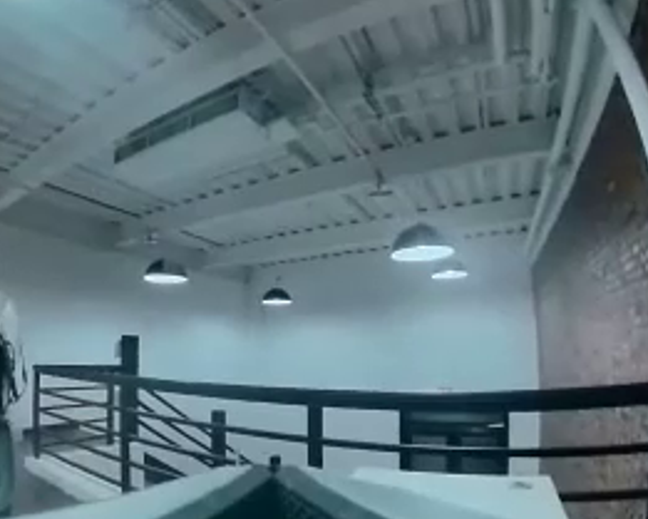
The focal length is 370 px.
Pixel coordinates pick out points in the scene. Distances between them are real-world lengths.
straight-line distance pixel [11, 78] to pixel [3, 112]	539 mm
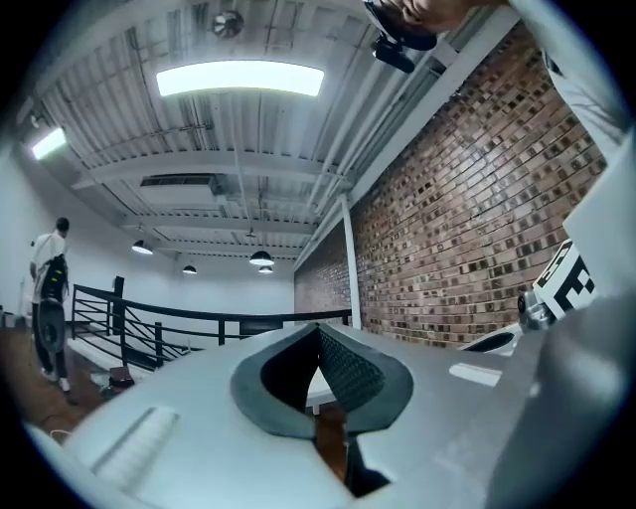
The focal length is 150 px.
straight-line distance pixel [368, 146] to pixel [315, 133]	722 mm
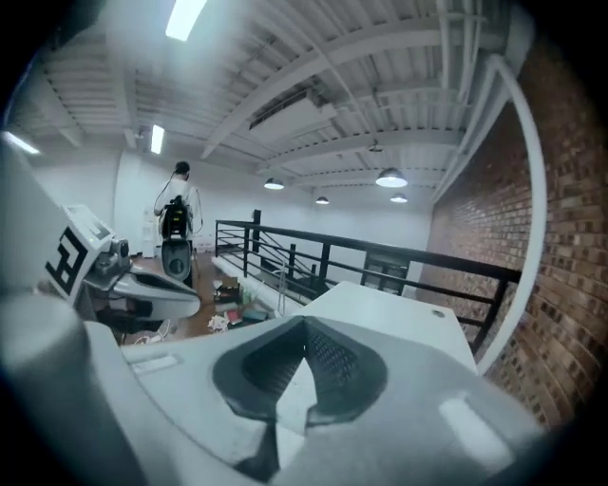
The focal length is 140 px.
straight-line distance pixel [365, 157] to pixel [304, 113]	2546 mm
